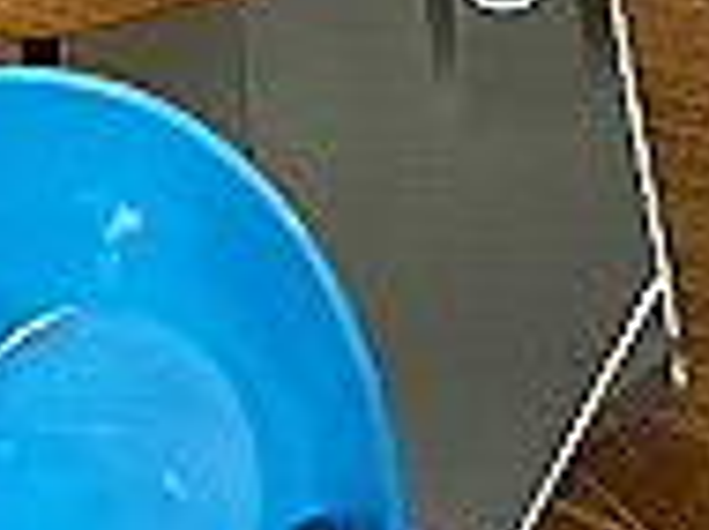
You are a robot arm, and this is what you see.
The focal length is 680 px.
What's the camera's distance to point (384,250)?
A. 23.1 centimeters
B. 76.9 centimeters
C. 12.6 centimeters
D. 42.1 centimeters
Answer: D. 42.1 centimeters
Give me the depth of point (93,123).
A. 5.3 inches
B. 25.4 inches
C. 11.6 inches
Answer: A. 5.3 inches
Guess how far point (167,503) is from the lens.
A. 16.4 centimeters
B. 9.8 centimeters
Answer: A. 16.4 centimeters
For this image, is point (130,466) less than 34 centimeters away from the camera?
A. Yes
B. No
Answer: A. Yes
